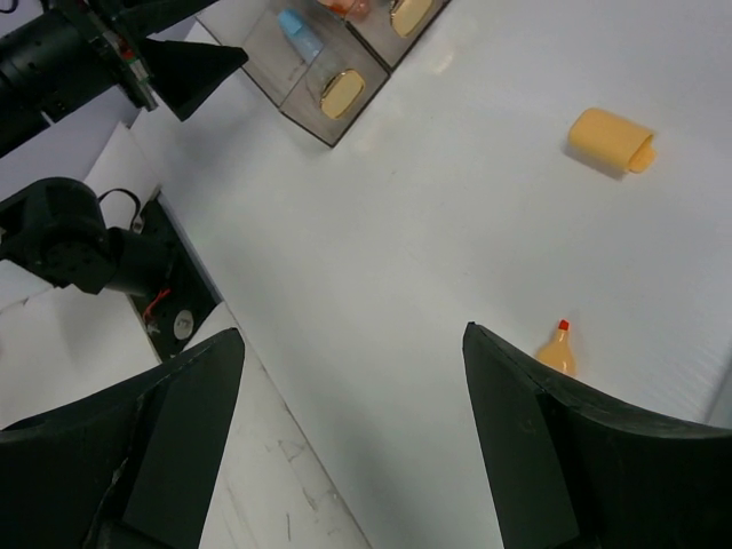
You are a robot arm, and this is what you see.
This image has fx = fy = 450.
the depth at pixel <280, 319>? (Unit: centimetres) 37.6
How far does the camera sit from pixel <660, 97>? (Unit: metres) 0.250
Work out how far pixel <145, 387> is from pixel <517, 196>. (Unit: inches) 9.8
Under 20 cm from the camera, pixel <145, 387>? Yes
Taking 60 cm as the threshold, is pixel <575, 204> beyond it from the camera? No
